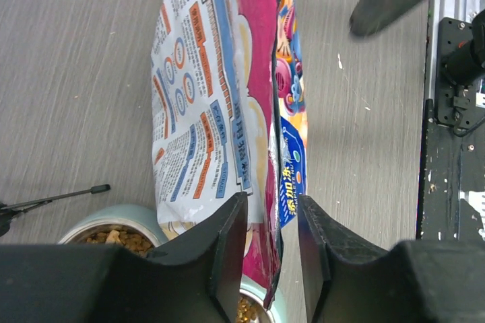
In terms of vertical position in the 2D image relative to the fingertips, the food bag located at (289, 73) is further up.
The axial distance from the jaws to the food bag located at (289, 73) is 5.6 in.
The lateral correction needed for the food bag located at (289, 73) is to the right.
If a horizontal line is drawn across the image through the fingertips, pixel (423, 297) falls below it.
